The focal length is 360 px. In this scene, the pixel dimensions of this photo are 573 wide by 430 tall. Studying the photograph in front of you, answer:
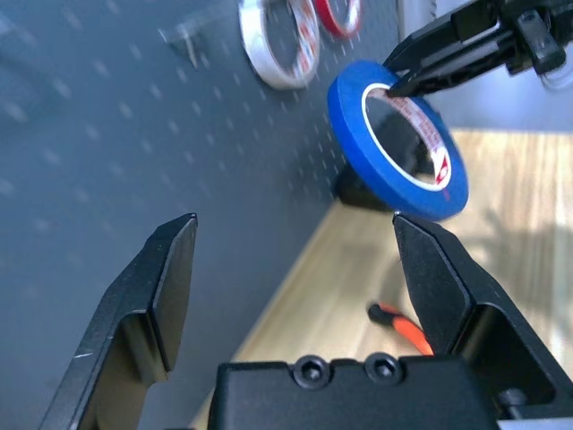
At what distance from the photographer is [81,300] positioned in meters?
0.21

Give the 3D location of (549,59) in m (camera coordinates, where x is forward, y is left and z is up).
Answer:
(0.197, -0.148, 0.089)

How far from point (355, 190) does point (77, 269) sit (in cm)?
35.9

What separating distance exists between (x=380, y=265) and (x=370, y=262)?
0.01 m

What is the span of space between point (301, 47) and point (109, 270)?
293 millimetres

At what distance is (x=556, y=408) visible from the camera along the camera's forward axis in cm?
6.2

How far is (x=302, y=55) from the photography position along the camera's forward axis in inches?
14.84

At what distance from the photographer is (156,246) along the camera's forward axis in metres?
0.10

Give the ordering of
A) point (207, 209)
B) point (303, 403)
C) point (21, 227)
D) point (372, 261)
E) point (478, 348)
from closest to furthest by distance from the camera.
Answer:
point (303, 403) < point (478, 348) < point (21, 227) < point (207, 209) < point (372, 261)

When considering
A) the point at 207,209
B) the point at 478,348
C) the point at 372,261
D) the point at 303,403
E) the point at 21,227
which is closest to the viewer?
the point at 303,403

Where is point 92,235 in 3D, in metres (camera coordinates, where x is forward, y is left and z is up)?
(0.212, 0.116, -0.011)

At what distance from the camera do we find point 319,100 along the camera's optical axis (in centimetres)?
44.2

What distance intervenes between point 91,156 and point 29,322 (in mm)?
96

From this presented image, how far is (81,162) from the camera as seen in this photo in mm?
200

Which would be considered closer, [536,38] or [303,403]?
[303,403]

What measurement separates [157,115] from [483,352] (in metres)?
0.23

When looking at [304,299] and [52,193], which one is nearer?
[52,193]

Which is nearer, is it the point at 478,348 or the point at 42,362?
the point at 478,348

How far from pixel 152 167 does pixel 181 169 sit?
0.03m

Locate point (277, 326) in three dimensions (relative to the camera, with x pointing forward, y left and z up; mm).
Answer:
(368, 9, -114)

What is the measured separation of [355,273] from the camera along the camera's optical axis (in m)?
0.40

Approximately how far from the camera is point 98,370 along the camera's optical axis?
6.5 centimetres

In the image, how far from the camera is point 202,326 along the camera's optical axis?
0.31 m
